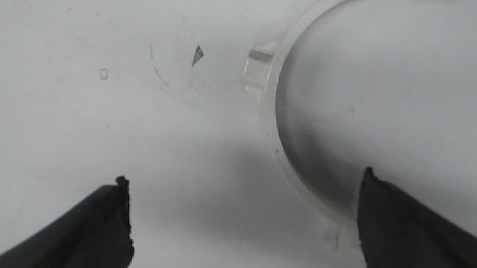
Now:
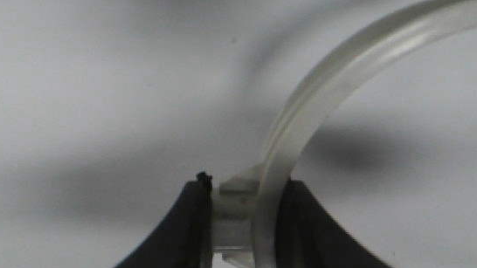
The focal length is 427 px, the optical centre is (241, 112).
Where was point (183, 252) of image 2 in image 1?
on the gripper
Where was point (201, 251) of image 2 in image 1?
on the gripper
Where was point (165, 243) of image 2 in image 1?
on the gripper
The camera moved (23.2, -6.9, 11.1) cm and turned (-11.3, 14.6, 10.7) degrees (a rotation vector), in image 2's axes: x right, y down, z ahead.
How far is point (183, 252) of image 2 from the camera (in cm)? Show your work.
In image 1: it moves with the camera, so can't triangulate
Depth ≈ 8.2 cm
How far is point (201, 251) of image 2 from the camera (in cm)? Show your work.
In image 1: it moves with the camera, so can't triangulate
Depth ≈ 9.5 cm
